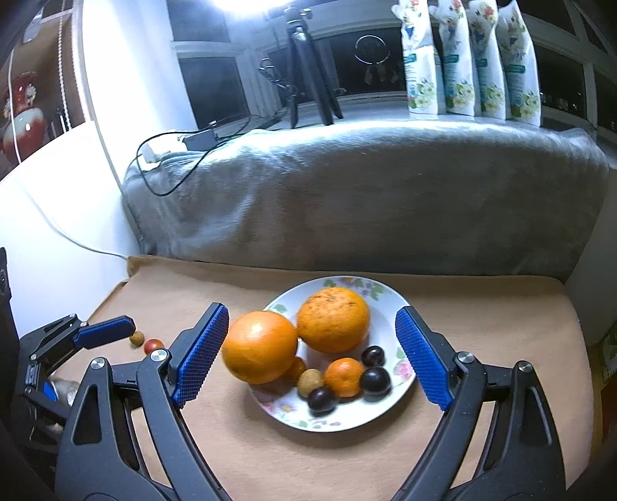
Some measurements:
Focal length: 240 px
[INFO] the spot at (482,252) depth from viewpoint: 8.6in
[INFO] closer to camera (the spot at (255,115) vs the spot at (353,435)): The spot at (353,435)
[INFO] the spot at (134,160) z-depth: 16.5in
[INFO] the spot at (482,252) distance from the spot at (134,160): 26.4in
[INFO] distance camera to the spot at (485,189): 7.1in
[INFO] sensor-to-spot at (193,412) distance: 7.5in
